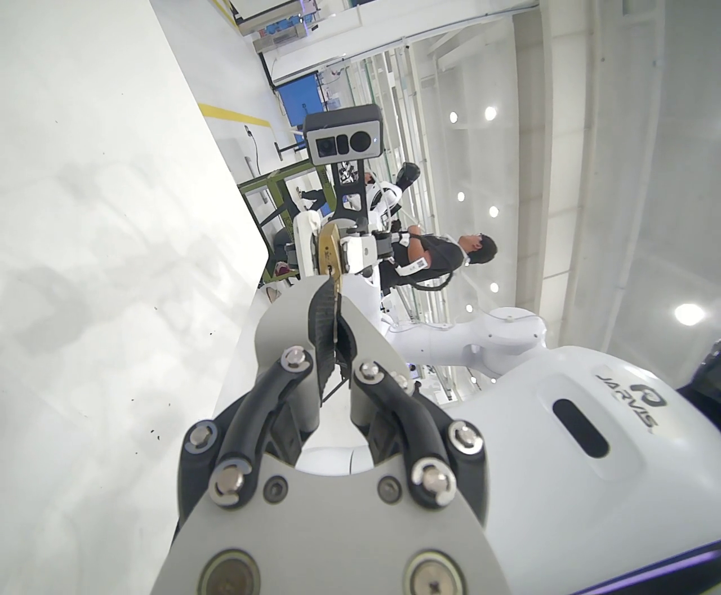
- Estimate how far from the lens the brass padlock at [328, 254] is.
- about 155 millimeters
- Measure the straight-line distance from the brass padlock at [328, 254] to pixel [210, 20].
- about 4291 millimeters
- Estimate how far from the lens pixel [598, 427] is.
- about 254 millimeters
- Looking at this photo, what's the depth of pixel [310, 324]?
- about 105 millimeters
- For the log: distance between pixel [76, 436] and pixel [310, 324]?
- about 209 millimeters
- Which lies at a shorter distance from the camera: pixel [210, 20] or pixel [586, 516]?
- pixel [586, 516]
